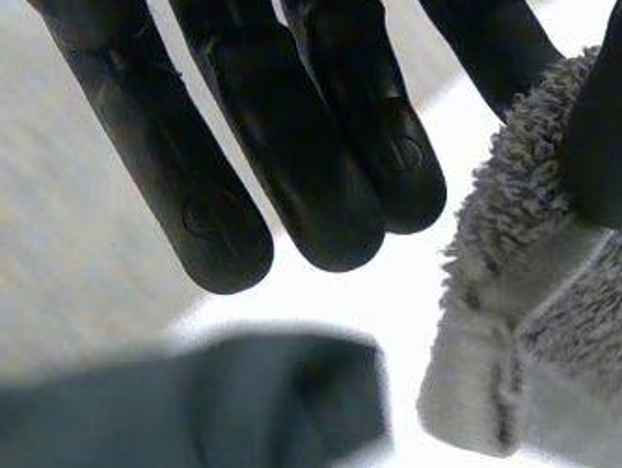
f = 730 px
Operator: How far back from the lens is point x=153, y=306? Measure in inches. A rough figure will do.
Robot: Approximately 29 inches.
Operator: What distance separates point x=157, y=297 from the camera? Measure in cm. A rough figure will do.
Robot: Approximately 74 centimetres.
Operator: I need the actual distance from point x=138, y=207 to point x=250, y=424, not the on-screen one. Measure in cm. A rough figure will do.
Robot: Approximately 40 centimetres.
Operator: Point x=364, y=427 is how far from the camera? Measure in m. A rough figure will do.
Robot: Approximately 0.40 metres.
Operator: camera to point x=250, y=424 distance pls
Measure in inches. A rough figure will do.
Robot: Approximately 14 inches.
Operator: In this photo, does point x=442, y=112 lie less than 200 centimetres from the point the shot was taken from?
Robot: Yep.
